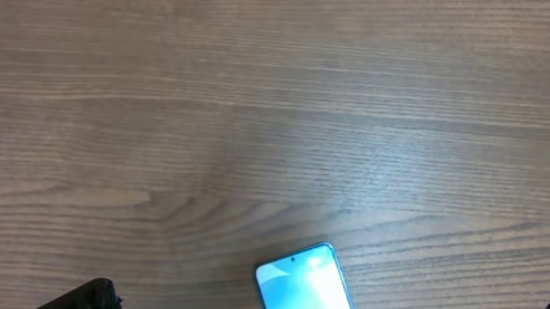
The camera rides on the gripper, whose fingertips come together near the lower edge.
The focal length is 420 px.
Operator: Determine if the phone at (301, 282) is positioned left of the end effector.
A. Yes
B. No
Robot: A
Operator: Tell me whether the jaws would still fall short of the phone at (301, 282) once pushed 0.31m along their axis.
A. Yes
B. No
Robot: B
